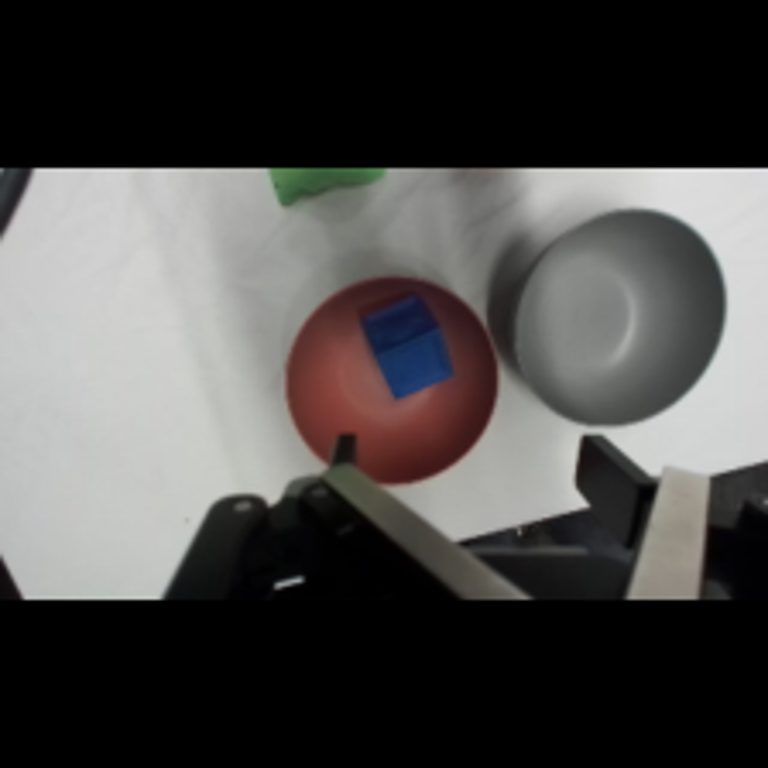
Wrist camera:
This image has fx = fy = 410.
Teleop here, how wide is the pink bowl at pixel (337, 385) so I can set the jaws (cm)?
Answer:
Something like 17.2 centimetres.
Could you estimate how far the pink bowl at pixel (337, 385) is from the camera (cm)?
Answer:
Estimated at 38.5 centimetres.
